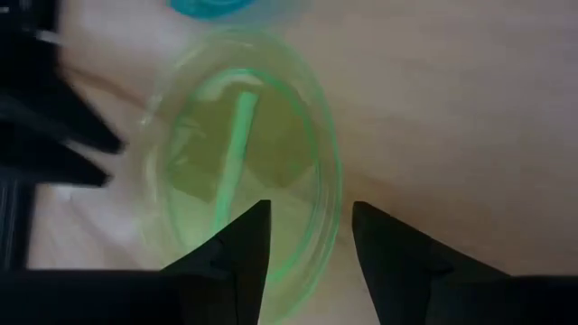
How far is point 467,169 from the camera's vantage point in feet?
0.324

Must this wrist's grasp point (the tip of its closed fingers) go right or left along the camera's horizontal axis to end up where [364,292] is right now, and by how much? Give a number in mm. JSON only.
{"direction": "right", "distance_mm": 20}

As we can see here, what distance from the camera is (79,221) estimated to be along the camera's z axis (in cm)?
30.4

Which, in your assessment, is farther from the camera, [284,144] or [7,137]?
[7,137]

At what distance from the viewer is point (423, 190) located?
0.107 meters

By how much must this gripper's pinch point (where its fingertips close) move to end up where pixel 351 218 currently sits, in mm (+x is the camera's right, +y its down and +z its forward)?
(15, 3, 13)

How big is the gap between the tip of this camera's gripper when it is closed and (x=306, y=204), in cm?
2.7

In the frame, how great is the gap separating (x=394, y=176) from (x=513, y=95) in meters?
0.046

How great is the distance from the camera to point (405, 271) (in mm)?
70

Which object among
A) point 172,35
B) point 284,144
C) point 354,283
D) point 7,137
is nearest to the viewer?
point 354,283

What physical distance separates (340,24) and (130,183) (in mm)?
203

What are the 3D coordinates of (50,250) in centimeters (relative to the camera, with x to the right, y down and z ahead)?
(-30.2, 10.7, 36.2)

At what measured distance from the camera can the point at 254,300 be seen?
0.077m

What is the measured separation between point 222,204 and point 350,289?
8.6cm

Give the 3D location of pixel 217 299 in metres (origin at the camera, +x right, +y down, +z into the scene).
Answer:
(-0.012, 0.021, 0.046)

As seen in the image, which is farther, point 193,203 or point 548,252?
point 193,203

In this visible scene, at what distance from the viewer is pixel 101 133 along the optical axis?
0.163 metres

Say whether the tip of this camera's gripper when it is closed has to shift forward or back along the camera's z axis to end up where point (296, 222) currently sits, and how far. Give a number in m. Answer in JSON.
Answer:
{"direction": "forward", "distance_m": 0.030}

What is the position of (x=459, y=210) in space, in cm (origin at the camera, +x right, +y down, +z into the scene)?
(5.8, 1.6, 10.0)

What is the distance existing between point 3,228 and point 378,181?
55.8 centimetres

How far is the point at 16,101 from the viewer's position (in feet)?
0.457

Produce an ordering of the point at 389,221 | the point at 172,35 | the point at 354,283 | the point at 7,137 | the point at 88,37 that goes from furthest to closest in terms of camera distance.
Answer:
the point at 88,37, the point at 172,35, the point at 7,137, the point at 354,283, the point at 389,221

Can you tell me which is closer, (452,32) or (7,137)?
(452,32)

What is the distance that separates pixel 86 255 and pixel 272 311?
24.4cm

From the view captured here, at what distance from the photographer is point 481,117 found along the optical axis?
0.097 m

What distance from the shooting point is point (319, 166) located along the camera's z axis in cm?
13.3

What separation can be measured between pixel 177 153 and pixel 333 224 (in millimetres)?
123
